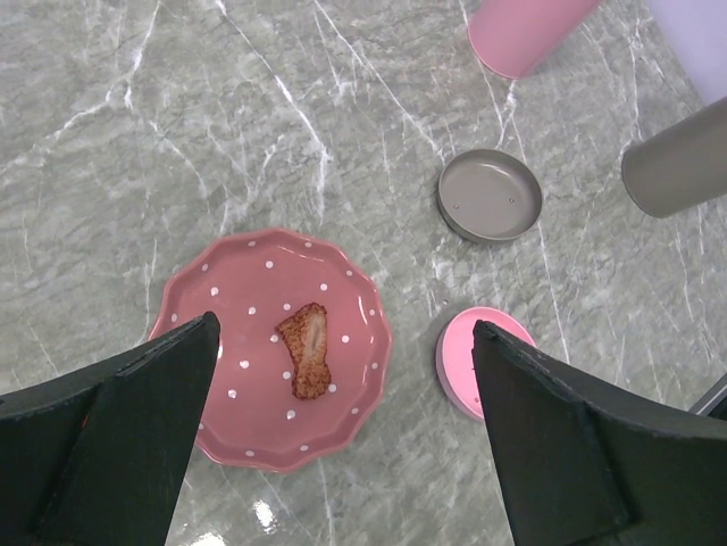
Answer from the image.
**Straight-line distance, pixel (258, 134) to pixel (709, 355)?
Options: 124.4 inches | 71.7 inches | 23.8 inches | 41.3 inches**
23.8 inches

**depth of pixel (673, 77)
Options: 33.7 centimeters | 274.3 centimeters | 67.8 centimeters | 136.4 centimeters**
67.8 centimeters

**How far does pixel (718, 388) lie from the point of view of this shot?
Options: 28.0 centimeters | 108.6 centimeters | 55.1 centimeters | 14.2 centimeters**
55.1 centimeters

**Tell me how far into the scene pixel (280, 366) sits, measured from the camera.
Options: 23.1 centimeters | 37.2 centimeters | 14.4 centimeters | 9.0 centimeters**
37.2 centimeters

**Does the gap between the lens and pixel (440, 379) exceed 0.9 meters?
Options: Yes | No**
No

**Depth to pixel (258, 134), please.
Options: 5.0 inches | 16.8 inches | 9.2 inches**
16.8 inches

